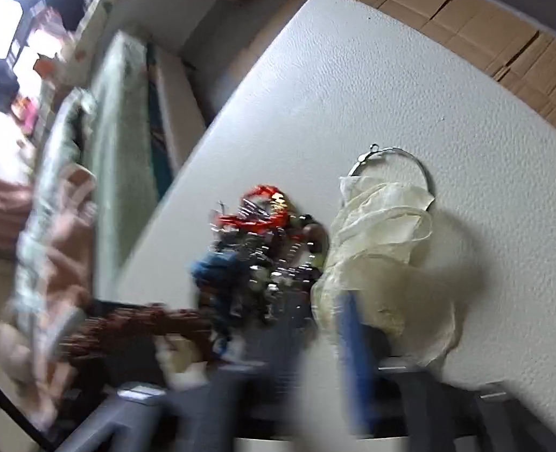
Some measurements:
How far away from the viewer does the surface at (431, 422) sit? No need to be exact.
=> 55 mm
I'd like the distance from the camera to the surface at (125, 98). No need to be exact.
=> 827 mm
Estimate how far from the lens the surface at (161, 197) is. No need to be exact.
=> 653 mm
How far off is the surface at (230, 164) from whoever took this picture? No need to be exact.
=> 261 mm
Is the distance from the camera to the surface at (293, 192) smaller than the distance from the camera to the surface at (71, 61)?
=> yes
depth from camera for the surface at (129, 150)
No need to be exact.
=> 683 mm
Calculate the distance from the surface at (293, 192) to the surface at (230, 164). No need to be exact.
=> 80 mm
